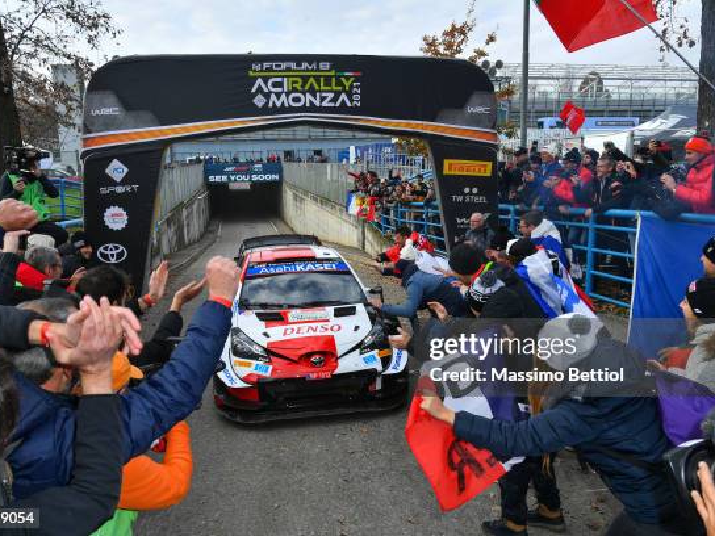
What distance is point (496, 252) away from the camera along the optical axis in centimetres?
560

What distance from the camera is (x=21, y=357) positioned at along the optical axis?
1765 millimetres

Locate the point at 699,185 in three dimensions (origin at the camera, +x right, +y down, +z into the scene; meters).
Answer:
(3.75, -0.90, 5.79)

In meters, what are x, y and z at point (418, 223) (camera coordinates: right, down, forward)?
(1.60, -1.16, 13.62)

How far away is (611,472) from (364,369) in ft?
9.19

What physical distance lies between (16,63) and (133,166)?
11.4 ft

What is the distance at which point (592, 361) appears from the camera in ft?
7.40

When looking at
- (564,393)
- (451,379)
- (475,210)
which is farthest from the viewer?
(475,210)

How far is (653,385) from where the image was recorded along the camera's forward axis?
2225 millimetres

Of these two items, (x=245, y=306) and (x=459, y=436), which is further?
(x=245, y=306)

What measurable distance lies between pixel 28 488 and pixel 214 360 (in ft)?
2.23

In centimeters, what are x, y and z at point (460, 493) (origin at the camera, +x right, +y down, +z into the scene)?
(54, 119, 275)

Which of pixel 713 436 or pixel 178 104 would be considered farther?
pixel 178 104

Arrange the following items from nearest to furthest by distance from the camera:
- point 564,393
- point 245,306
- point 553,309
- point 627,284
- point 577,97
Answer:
point 564,393, point 553,309, point 245,306, point 627,284, point 577,97

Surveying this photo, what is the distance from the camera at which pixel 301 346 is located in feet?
16.0

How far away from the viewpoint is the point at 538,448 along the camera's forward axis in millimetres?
2309

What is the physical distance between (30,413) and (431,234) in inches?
465

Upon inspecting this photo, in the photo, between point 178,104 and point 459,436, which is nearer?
point 459,436

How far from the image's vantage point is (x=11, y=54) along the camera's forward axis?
874 centimetres

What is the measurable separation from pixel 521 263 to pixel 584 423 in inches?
92.9

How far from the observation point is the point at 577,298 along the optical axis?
4419 mm

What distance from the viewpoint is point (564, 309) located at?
436cm

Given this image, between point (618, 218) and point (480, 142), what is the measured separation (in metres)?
2.68
